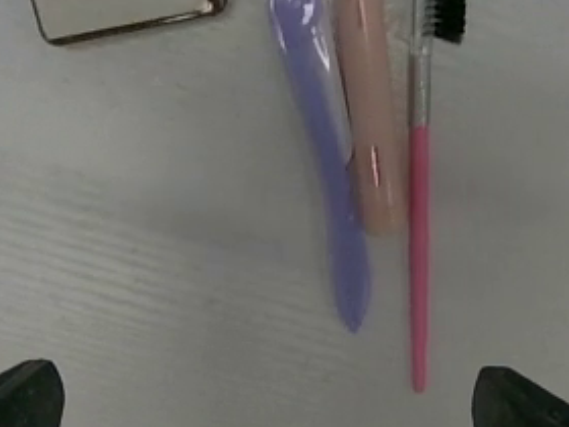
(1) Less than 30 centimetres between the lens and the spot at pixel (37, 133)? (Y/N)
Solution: Y.
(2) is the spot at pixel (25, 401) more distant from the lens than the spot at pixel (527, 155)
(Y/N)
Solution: N.
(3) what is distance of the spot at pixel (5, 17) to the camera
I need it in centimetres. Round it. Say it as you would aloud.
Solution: Twenty-three centimetres.
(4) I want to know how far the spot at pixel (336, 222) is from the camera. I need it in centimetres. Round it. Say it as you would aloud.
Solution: Twenty-four centimetres.
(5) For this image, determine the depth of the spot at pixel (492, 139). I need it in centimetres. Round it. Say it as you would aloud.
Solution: Twenty-four centimetres.
